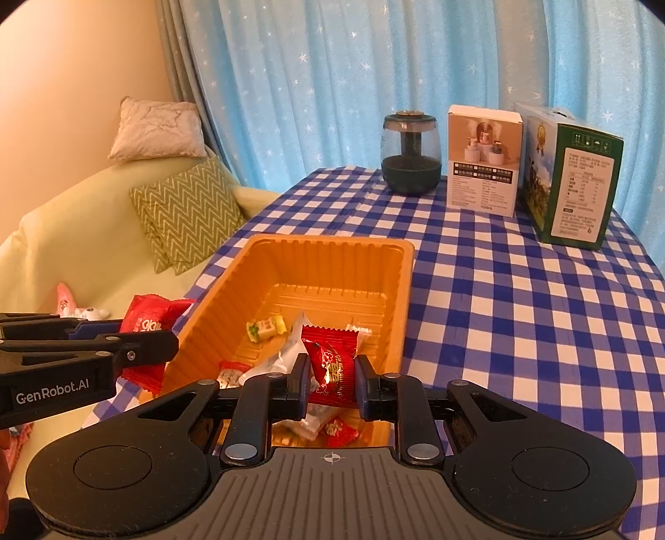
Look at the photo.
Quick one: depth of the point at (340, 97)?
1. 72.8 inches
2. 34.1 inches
2
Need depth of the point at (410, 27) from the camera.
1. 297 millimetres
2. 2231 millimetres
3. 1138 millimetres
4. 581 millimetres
4
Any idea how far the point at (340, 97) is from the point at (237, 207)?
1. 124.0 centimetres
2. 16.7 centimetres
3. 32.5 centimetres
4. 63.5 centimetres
4
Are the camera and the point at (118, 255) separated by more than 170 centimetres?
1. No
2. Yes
1
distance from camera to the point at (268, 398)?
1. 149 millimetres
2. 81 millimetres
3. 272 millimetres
2
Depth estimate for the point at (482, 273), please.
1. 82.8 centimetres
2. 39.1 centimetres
2
